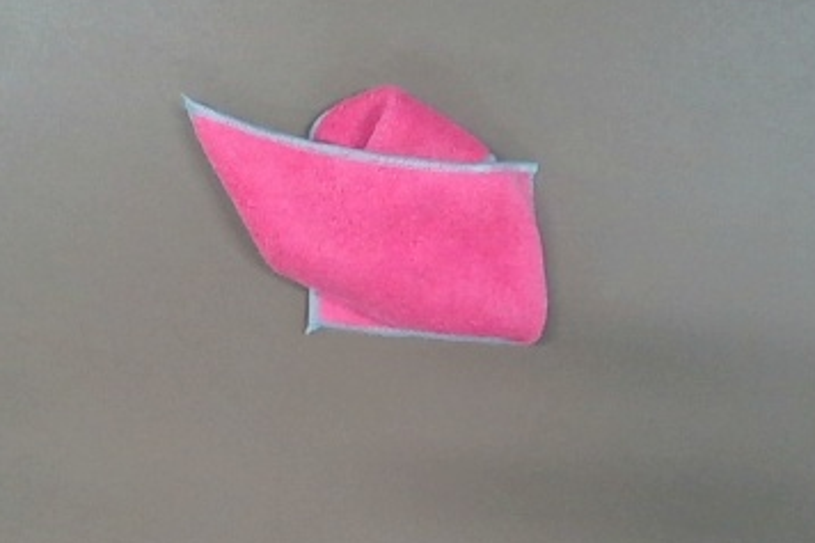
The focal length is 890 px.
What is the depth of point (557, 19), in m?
0.49
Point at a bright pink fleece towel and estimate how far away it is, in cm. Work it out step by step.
Position in the image: (394, 216)
Endpoints: (241, 215), (534, 215)
Apparent span = 534 - 241 = 293 px
True span ≈ 16.4 cm
Depth = focal length * true span / apparent span = 890 * 16.4 / 293 = 49.8 cm
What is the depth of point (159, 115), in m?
0.51
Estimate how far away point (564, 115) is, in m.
0.50
